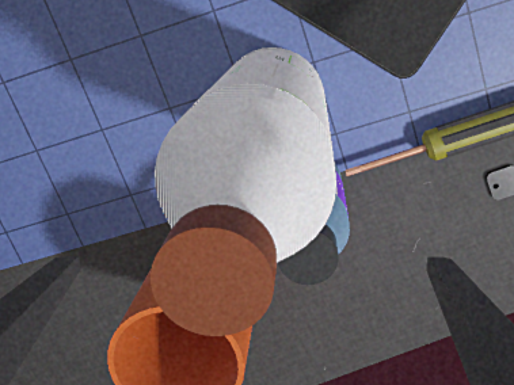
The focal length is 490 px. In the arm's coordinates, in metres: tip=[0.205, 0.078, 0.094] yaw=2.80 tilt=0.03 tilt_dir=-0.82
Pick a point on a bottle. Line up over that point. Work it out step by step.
Bottle: pixel (242, 171)
Spot straight below the gripper: (253, 257)
Offset right in the image: about -0.007 m
Offset up in the image: about 0.009 m
Image right, in the arm's axes = (cos(yaw), sin(yaw)) = (cos(2.80), sin(2.80)) = (-0.942, 0.335)
Image up, in the arm's axes = (-sin(yaw), cos(yaw)) = (-0.335, -0.942)
Move = offset right * image right + offset up * image up = -0.007 * (-0.942, 0.335) + 0.009 * (-0.335, -0.942) = (0.004, -0.011) m
Target = tip + move = (0.205, 0.078) + (0.004, -0.011) = (0.209, 0.067) m
Length of the move = sqrt(0.004^2 + (-0.011)^2) = 0.012 m
Lined up already (within 0.02 m)? 0.012 < 0.02, so yes
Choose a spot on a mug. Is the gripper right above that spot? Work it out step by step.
Mug: pixel (174, 362)
Spot straight below the gripper: (253, 257)
Offset right in the image: about -0.067 m
Offset up in the image: about -0.153 m
Image right, in the arm's axes = (cos(yaw), sin(yaw)) = (cos(2.80), sin(2.80)) = (-0.942, 0.335)
Image up, in the arm's axes = (-sin(yaw), cos(yaw)) = (-0.335, -0.942)
Move = offset right * image right + offset up * image up = -0.067 * (-0.942, 0.335) + (-0.153) * (-0.335, -0.942) = (0.114, 0.122) m
Target = tip + move = (0.205, 0.078) + (0.114, 0.122) = (0.319, 0.200) m
Length of the move = sqrt(0.114^2 + 0.122^2) = 0.167 m
Lined up (within 0.02 m)? 0.167 >= 0.02, so no
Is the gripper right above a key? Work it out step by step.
Key: pixel (513, 178)
Spot straight below the gripper: (253, 257)
Offset right in the image: about 0.148 m
Offset up in the image: about -0.060 m (as if seen from straight overhead; perspective puts the point's pixel above the landing spot)
Image right, in the arm's axes = (cos(yaw), sin(yaw)) = (cos(2.80), sin(2.80)) = (-0.942, 0.335)
Image up, in the arm's axes = (-sin(yaw), cos(yaw)) = (-0.335, -0.942)
Move = offset right * image right + offset up * image up = 0.148 * (-0.942, 0.335) + (-0.060) * (-0.335, -0.942) = (-0.119, 0.106) m
Target = tip + move = (0.205, 0.078) + (-0.119, 0.106) = (0.086, 0.184) m
Length of the move = sqrt((-0.119)^2 + 0.106^2) = 0.159 m
Lined up (within 0.02 m)? 0.159 >= 0.02, so no
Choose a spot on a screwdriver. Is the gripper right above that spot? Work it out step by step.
Screwdriver: pixel (473, 130)
Spot straight below the gripper: (253, 257)
Offset right in the image: about 0.113 m
Offset up in the image: about -0.022 m (as if seen from straight overhead; perspective puts the point's pixel above the landing spot)
Image right, in the arm's axes = (cos(yaw), sin(yaw)) = (cos(2.80), sin(2.80)) = (-0.942, 0.335)
Image up, in the arm's axes = (-sin(yaw), cos(yaw)) = (-0.335, -0.942)
Move = offset right * image right + offset up * image up = 0.113 * (-0.942, 0.335) + (-0.022) * (-0.335, -0.942) = (-0.099, 0.059) m
Target = tip + move = (0.205, 0.078) + (-0.099, 0.059) = (0.106, 0.137) m
Length of the move = sqrt((-0.099)^2 + 0.059^2) = 0.115 m
Lined up (within 0.02 m)? 0.115 >= 0.02, so no
